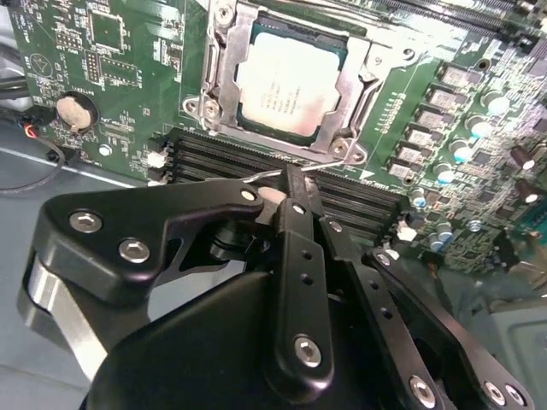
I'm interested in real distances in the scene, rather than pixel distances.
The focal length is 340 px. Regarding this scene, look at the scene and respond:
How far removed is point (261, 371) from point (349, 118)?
0.134m

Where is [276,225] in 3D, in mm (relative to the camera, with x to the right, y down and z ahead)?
(1, 7, 109)

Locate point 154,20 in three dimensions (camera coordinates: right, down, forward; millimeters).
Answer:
(-56, -87, 159)

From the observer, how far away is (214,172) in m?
0.206

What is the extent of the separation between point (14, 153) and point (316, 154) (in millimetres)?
195

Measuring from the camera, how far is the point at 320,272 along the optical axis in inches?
3.46

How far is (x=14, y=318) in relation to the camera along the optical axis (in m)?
0.147

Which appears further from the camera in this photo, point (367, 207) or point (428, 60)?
point (367, 207)

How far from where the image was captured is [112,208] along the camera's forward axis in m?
0.077

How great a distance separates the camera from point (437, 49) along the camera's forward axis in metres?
0.146

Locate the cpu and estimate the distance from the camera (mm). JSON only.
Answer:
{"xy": [286, 85], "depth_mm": 160}

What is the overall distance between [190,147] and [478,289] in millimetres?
208

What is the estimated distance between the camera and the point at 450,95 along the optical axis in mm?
151

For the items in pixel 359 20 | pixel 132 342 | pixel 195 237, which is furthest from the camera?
pixel 359 20

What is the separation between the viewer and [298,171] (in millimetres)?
155

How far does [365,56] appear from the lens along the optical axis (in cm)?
14.8

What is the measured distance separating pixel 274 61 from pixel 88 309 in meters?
0.129

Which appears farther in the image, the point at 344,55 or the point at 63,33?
the point at 63,33
